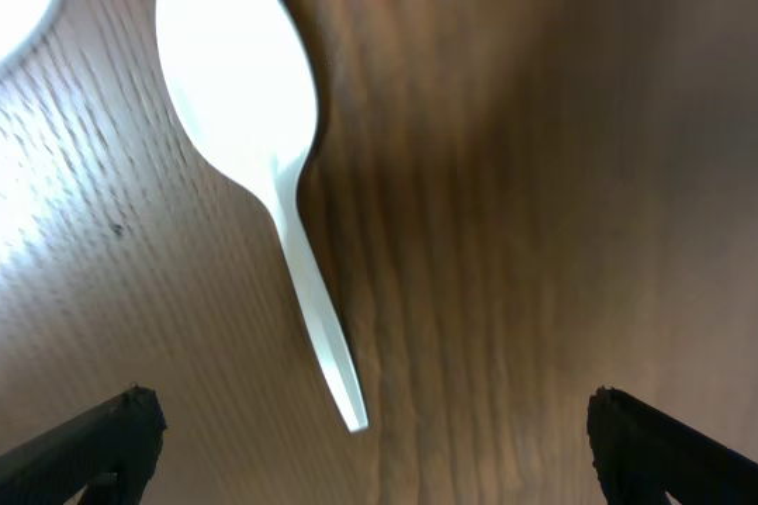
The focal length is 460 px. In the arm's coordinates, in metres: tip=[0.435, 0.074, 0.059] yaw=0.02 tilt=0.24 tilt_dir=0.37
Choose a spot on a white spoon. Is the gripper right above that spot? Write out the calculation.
White spoon: pixel (234, 56)
Where the gripper would land: (321, 277)
Error right in the picture ~ -0.023 m
Error up in the picture ~ 0.070 m
Picture right, in the arm's axes = (cos(yaw), sin(yaw)) = (cos(0.02), sin(0.02)) = (1.000, 0.020)
Picture up, in the arm's axes = (-sin(yaw), cos(yaw)) = (-0.020, 1.000)
Move = error right * picture right + error up * picture up = -0.023 * (1.000, 0.020) + 0.070 * (-0.020, 1.000) = (-0.024, 0.070) m
New position = tip + move = (0.435, 0.074) + (-0.024, 0.070) = (0.411, 0.144) m
Distance to move = sqrt((-0.024)**2 + 0.070**2) = 0.074 m
Lined up (within 0.02 m)? 0.074 >= 0.02, so no
